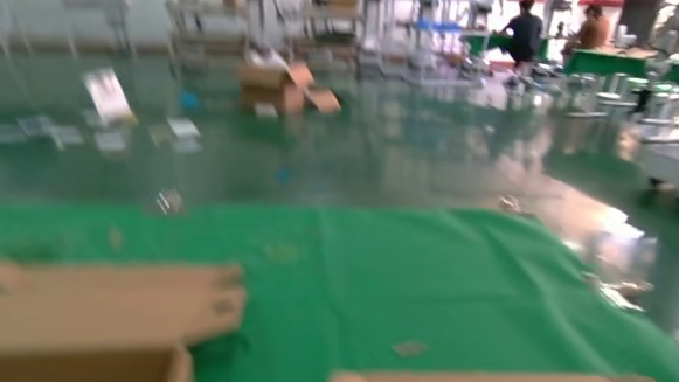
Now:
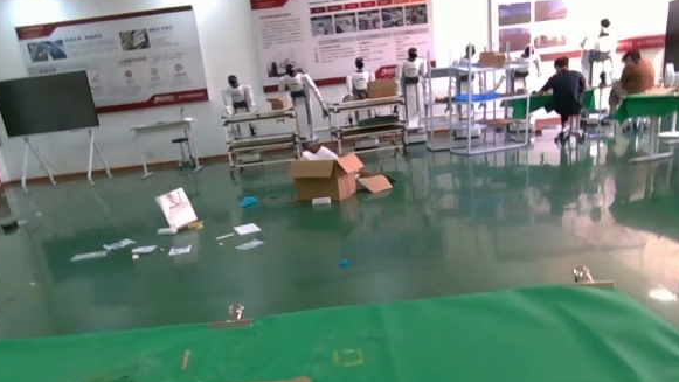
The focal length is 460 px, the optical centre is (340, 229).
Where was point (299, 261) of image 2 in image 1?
[237, 168]
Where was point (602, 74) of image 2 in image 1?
[560, 24]
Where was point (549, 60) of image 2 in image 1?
[514, 0]
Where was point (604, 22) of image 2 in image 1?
out of view
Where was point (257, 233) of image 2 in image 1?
[195, 134]
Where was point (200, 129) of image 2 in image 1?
[139, 11]
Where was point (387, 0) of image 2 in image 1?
out of view
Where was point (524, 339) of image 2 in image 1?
[448, 251]
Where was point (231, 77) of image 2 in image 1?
out of view
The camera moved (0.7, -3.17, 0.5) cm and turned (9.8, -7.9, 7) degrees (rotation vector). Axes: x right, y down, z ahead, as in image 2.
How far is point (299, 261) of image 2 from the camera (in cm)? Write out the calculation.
Match in image 1: (237, 168)
Lens distortion: small
Corrected for the turn = (237, 168) rotated by (-9.8, 7.9, -7) degrees = (301, 256)
Shift in y = 256 − 261 = -5 px, too small to triangulate
Depth ≈ 314.7 cm
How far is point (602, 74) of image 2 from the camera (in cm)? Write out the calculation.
Match in image 1: (560, 24)
Lens distortion: small
Corrected for the turn = (560, 24) rotated by (-9.8, 7.9, -7) degrees = (603, 73)
Shift in x = 603 − 602 = 1 px, too small to triangulate
Depth ≈ 528.1 cm
